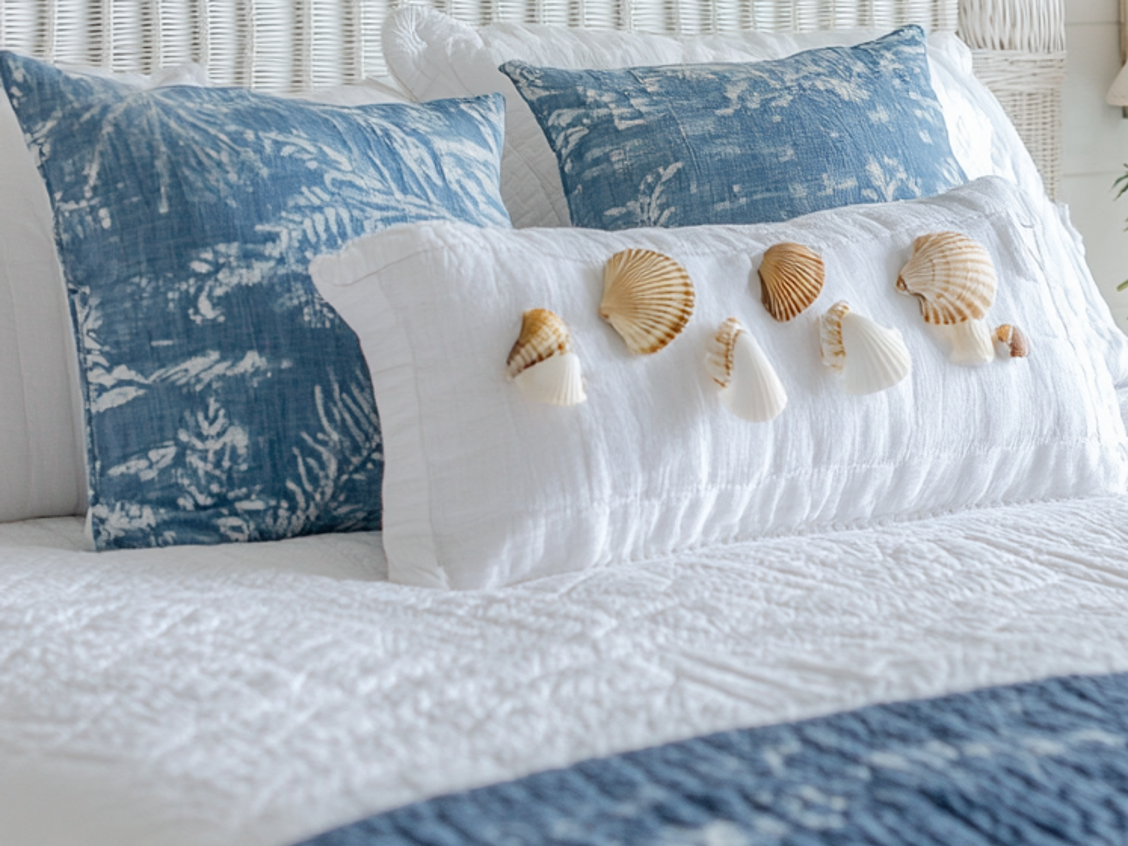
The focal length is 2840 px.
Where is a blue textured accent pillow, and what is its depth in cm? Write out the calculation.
Pixel: (743, 136)
Opposite edges: (553, 144), (941, 124)
Apparent size = sqrt((941 - 553)^2 + (144 - 124)^2) = 389 px
Real size: about 34.7 cm
Depth = focal length * real size / apparent size = 2840 * 34.7 / 389 = 253.3 cm
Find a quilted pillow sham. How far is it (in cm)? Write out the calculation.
Pixel: (677, 410)
Opposite edges: (384, 404), (1109, 379)
Apparent size = sqrt((1109 - 384)^2 + (404 - 379)^2) = 725 px
Real size: about 56.1 cm
Depth = focal length * real size / apparent size = 2840 * 56.1 / 725 = 219.8 cm
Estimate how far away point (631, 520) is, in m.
2.158
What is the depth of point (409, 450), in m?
2.146
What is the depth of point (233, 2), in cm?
276.1
